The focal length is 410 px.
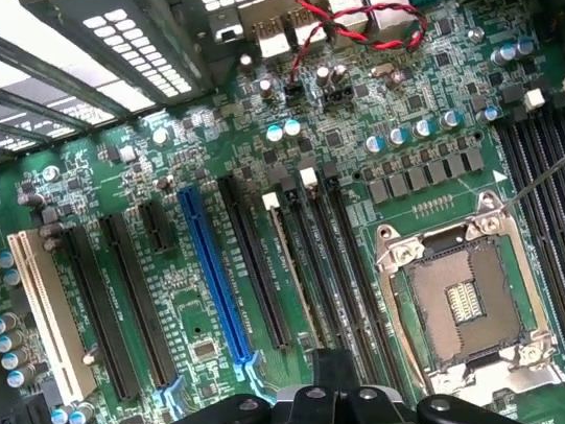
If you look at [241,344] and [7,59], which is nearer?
[7,59]

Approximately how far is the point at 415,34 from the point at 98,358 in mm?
225

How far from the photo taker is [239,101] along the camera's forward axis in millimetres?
211

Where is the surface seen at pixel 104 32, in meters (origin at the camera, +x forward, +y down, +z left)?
(0.125, -0.054, 0.053)

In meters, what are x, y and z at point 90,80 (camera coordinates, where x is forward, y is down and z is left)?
(0.159, -0.050, 0.073)

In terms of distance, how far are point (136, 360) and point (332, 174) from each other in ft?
0.450

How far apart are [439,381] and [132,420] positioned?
159 mm

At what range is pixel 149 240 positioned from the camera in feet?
0.662

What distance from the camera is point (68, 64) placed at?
5.56 inches

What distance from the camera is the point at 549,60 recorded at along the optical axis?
20.6cm

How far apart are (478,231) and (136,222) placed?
17.6 cm

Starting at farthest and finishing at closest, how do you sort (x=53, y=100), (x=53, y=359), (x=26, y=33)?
(x=53, y=359), (x=53, y=100), (x=26, y=33)

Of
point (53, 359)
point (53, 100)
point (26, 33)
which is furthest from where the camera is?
point (53, 359)

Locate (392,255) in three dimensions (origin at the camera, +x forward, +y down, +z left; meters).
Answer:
(0.206, 0.022, -0.056)

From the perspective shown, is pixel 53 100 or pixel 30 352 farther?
pixel 30 352

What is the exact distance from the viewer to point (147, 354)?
0.206 m

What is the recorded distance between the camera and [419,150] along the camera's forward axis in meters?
0.208

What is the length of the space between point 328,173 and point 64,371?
6.16 inches

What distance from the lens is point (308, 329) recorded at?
21.1 centimetres

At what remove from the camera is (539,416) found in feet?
0.687

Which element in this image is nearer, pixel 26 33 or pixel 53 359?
pixel 26 33

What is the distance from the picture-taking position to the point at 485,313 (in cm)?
20.7
